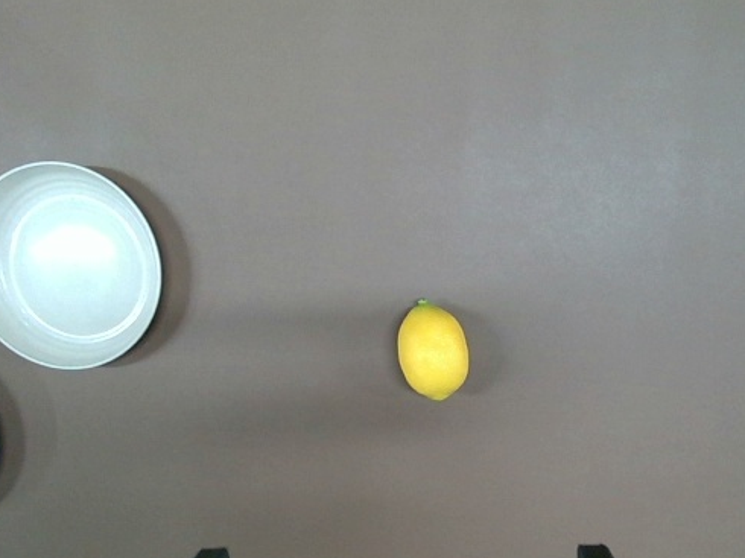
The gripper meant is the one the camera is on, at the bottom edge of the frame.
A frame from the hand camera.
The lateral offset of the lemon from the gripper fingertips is 0.3 cm right.
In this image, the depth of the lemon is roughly 51.9 cm.
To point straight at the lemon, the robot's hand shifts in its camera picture up.
